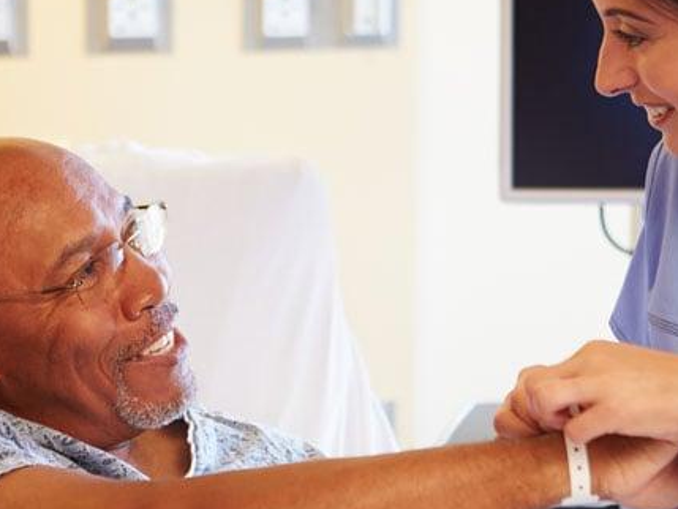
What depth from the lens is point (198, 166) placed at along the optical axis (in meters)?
2.18

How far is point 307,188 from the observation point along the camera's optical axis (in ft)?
7.40

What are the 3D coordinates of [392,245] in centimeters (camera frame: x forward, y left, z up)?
(316, -10, 2)

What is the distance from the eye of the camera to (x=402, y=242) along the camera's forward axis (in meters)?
3.16

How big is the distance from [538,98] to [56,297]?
104cm

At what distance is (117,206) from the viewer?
5.71ft

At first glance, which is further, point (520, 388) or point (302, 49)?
point (302, 49)

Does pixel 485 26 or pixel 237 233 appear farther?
pixel 485 26

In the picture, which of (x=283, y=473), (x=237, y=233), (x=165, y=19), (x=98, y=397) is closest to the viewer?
(x=283, y=473)

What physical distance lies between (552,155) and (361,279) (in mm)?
722

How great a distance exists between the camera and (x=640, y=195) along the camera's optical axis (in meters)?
2.50

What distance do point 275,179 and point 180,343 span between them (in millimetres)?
521

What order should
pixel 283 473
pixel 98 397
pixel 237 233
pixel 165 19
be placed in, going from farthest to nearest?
pixel 165 19 → pixel 237 233 → pixel 98 397 → pixel 283 473

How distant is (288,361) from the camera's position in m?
2.21

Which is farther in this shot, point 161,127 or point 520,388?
point 161,127

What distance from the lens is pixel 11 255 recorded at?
5.38 ft

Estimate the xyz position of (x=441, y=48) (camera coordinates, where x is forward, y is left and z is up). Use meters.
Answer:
(3.30, -0.19, 0.38)

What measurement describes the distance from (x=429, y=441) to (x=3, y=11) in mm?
1113

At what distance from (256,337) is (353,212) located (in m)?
0.97

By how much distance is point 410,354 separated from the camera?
320 centimetres

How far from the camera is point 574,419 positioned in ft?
4.61

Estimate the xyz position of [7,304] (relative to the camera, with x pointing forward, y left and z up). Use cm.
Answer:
(165, 31, -5)
